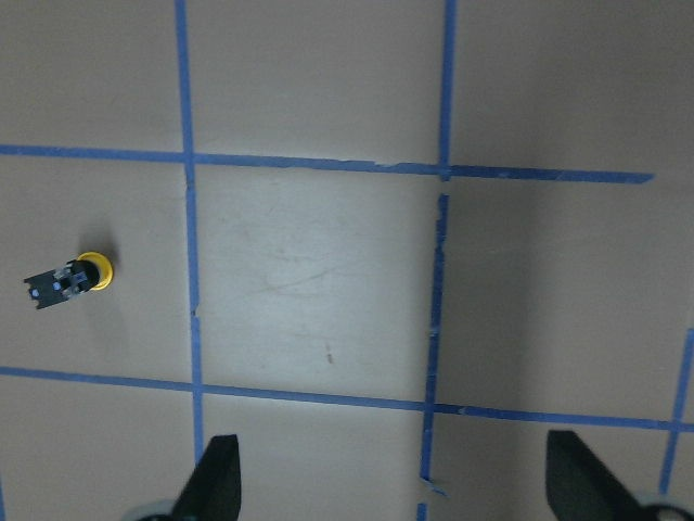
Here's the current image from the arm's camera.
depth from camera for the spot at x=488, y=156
Close to 18.1 inches.
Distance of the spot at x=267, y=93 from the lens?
Approximately 18.2 inches.
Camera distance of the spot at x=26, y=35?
The spot at x=26, y=35 sits about 18.3 inches away.
